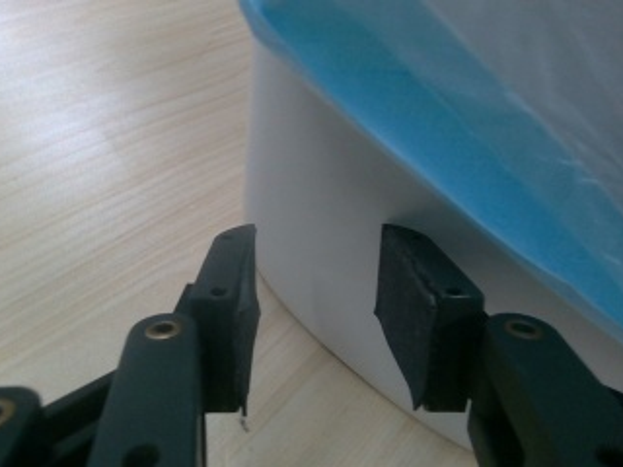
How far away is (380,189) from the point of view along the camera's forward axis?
0.10m

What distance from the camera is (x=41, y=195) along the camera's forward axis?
0.631 ft

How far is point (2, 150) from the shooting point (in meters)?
0.20

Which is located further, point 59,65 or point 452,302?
point 59,65

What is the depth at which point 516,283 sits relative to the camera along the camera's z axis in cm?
9.2

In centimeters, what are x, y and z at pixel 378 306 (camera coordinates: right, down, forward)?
(1.6, 1.8, 10.6)

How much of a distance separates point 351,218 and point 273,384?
0.08 metres

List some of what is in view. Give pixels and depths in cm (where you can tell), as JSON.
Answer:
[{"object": "white wall", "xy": [324, 205], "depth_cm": 11.9}, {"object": "blue plastic liner", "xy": [450, 125]}]

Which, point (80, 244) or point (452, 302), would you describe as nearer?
point (452, 302)

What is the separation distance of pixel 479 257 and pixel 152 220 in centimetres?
15.4

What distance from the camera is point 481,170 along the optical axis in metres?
0.07

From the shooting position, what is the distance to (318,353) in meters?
0.17

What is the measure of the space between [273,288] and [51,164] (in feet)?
0.44

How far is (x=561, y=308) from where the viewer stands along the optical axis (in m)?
0.09

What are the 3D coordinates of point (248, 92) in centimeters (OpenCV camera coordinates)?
(-4.3, -9.5, 28.1)

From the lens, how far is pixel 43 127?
0.22 meters

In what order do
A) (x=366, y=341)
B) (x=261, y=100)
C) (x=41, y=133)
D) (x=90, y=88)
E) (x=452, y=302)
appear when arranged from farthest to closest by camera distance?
(x=90, y=88)
(x=41, y=133)
(x=366, y=341)
(x=261, y=100)
(x=452, y=302)

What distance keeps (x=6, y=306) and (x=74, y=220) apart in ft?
0.16
